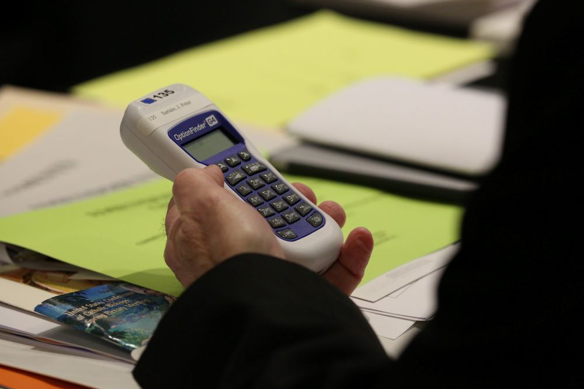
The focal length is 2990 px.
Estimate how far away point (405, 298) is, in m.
1.901
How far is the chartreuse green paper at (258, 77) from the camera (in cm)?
260.7
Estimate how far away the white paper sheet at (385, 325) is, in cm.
187.8
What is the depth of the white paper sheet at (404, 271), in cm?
193.6
